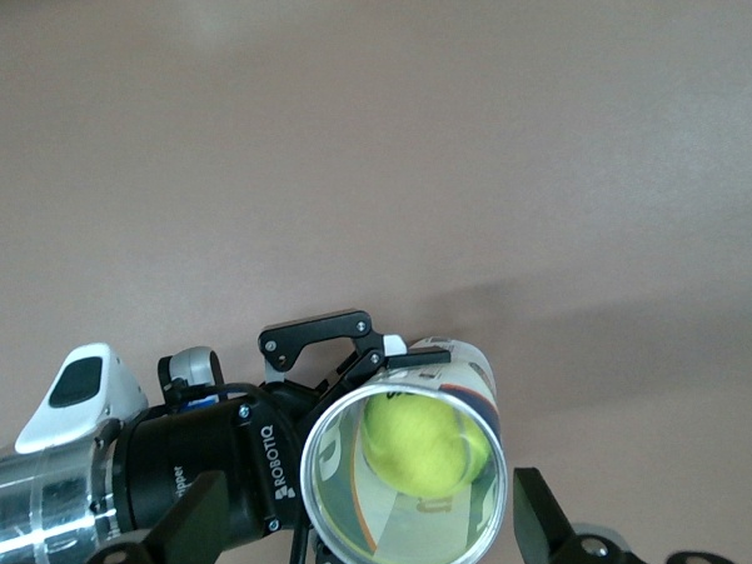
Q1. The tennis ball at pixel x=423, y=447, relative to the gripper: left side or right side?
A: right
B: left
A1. A: right

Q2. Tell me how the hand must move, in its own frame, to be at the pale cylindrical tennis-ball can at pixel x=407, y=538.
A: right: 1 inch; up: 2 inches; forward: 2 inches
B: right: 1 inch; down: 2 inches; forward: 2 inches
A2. B: right: 1 inch; down: 2 inches; forward: 2 inches

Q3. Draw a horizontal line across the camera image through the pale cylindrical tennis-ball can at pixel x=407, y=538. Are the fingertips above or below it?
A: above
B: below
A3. A: above

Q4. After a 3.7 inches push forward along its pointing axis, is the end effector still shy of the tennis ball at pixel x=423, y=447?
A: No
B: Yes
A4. A: No

